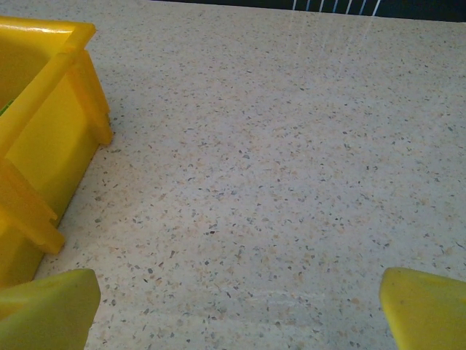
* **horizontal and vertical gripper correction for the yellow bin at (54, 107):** Left 102 mm and up 38 mm
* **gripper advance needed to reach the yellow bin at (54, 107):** 90 mm
